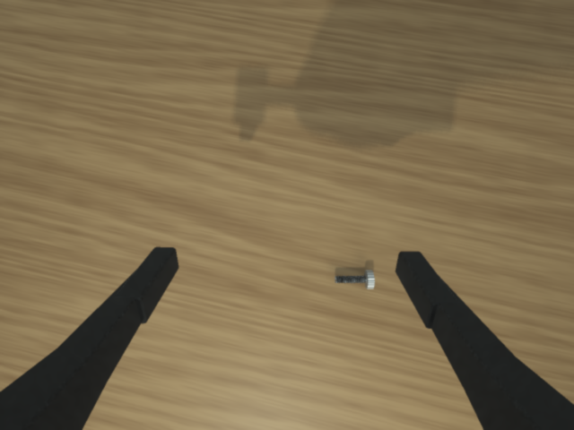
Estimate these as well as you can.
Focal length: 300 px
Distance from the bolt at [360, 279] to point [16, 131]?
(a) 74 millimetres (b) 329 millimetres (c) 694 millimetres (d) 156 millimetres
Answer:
b
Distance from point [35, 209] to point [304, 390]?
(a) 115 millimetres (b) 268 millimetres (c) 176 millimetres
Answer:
b
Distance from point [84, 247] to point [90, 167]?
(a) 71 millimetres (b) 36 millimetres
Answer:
a
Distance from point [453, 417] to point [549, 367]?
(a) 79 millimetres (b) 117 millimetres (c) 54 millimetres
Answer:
a
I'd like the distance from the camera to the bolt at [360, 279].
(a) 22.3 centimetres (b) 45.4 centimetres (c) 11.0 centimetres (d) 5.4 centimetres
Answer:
a
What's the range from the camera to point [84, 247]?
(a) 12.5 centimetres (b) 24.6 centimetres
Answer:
b
